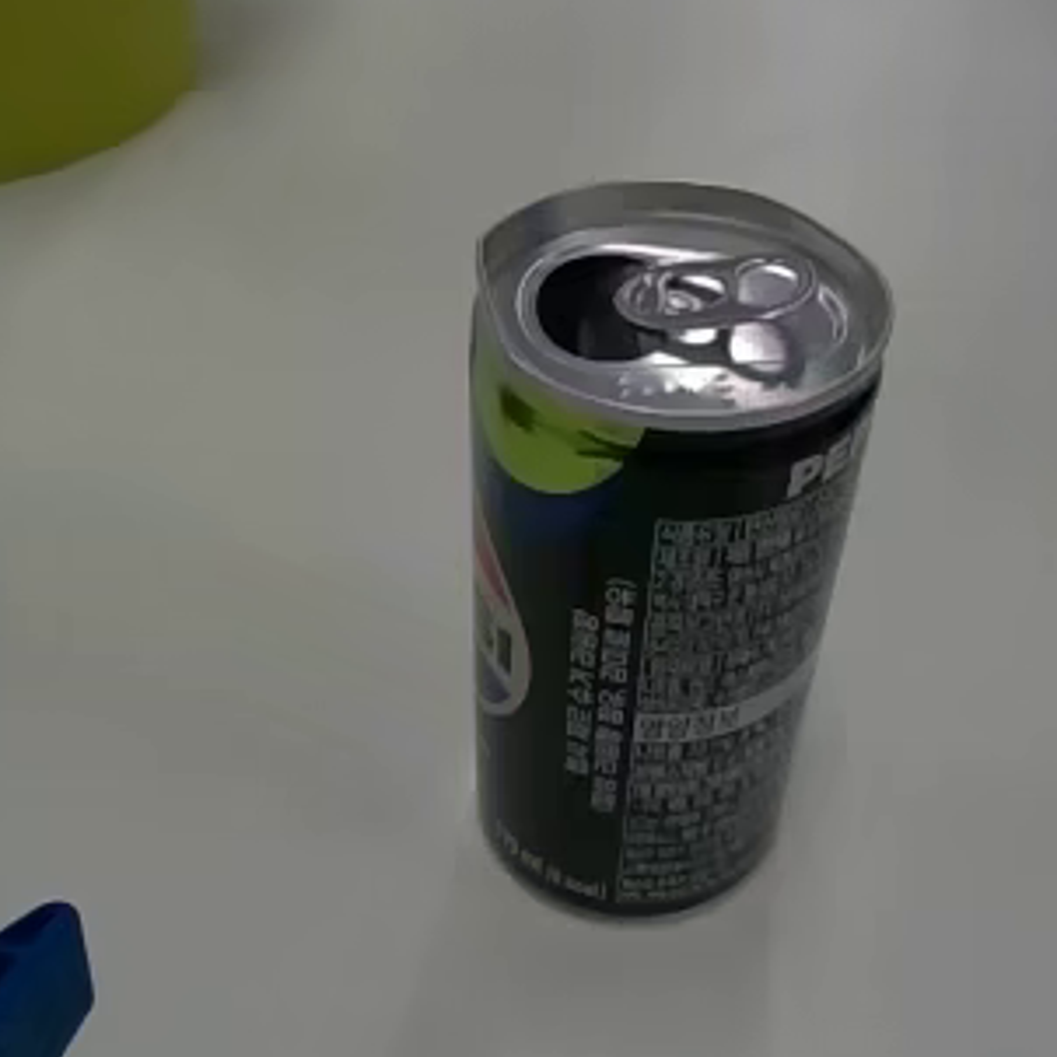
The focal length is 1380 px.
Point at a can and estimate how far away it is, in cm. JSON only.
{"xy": [666, 442], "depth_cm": 15.4}
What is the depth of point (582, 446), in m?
0.157
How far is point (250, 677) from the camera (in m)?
0.258
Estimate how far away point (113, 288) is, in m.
0.348
